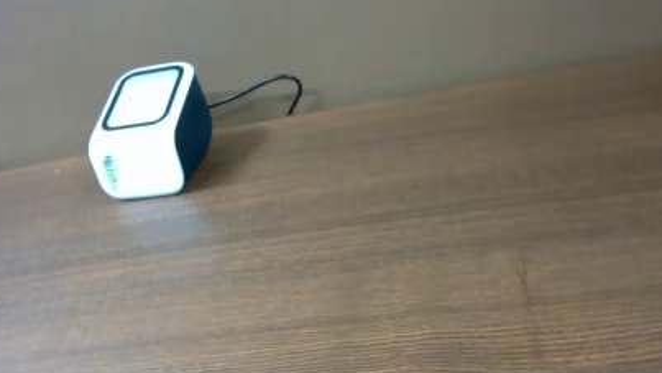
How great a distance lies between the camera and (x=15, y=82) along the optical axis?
63.7 cm

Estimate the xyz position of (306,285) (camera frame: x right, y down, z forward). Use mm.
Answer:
(-16, 66, 355)

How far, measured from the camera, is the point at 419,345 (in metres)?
0.29

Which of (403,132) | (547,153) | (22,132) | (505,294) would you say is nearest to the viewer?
(505,294)

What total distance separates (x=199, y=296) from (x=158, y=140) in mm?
176

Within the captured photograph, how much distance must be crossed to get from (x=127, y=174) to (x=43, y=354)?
192mm

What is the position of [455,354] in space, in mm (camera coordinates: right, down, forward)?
(67, 90, 277)

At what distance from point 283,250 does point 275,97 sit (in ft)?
0.89

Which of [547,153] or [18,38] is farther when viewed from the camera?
[18,38]

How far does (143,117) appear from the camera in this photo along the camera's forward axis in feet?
1.67

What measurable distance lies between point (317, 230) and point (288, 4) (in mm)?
275

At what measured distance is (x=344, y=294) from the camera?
13.30 inches

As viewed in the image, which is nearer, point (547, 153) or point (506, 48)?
point (547, 153)

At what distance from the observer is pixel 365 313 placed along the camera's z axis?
0.32 meters

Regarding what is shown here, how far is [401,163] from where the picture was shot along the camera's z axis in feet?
1.52

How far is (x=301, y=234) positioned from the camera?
1.340ft

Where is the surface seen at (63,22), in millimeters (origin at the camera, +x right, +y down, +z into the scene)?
(-283, -173, 596)

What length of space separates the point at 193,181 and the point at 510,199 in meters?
0.30

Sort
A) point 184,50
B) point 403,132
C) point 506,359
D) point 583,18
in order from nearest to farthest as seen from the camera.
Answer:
point 506,359 < point 403,132 < point 583,18 < point 184,50

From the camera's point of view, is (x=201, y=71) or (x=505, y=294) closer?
(x=505, y=294)

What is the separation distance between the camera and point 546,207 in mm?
364

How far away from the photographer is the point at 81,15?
1.938 feet

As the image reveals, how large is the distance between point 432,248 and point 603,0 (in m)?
0.36
